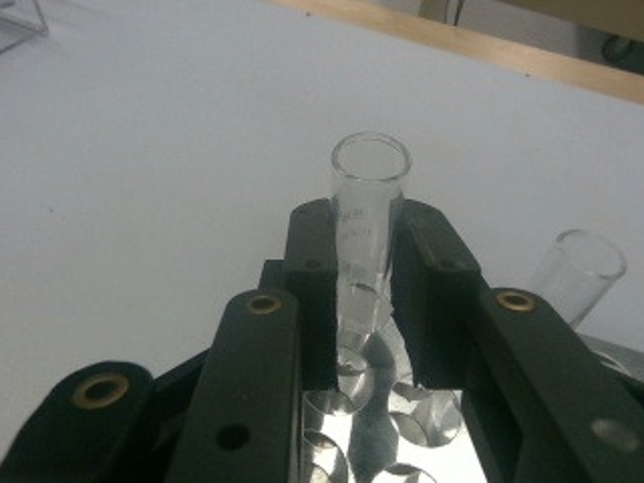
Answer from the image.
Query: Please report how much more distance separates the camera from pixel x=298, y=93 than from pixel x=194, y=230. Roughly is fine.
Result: 9 centimetres
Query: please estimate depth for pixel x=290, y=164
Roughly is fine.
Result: 27 centimetres
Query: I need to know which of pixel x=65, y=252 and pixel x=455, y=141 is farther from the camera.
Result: pixel x=455, y=141
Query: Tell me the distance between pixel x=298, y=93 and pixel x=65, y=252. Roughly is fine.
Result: 19 centimetres
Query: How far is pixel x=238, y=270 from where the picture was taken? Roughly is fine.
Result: 22 centimetres
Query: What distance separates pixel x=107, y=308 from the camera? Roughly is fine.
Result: 20 centimetres
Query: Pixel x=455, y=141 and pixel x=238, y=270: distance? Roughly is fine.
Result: 18 centimetres
